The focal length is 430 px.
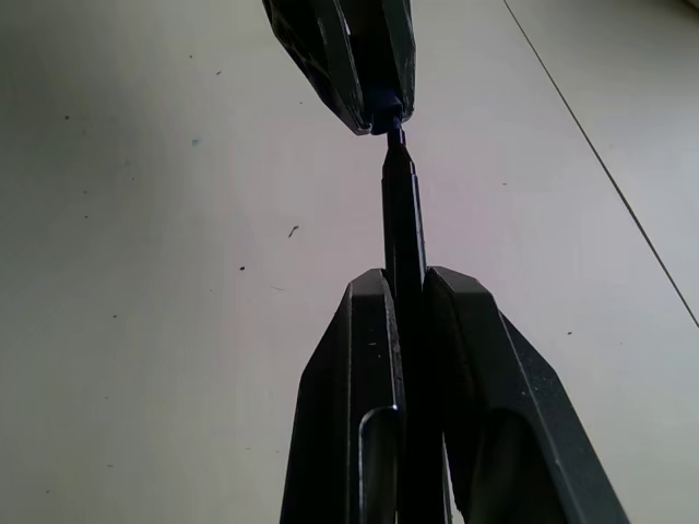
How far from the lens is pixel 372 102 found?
0.106 meters

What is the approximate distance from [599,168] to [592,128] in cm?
3.1

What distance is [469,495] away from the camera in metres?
0.063

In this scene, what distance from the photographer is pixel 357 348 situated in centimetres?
6.6

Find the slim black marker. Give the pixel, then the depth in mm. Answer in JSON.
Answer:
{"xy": [401, 217], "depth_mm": 97}

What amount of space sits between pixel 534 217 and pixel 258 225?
0.143 metres

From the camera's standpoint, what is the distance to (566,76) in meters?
0.278

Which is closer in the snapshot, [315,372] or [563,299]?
[315,372]

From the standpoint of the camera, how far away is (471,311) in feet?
0.231

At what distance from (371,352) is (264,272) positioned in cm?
12.5

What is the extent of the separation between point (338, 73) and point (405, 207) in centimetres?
3.6

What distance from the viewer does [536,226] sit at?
22.4 centimetres

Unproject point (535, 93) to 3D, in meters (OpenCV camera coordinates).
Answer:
(0.119, -0.105, 0.266)

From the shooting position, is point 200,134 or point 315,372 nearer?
point 315,372

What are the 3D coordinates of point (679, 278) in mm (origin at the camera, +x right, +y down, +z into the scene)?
(182, 9, 230)

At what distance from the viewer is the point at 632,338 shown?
8.20 inches

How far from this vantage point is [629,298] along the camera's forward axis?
0.715ft
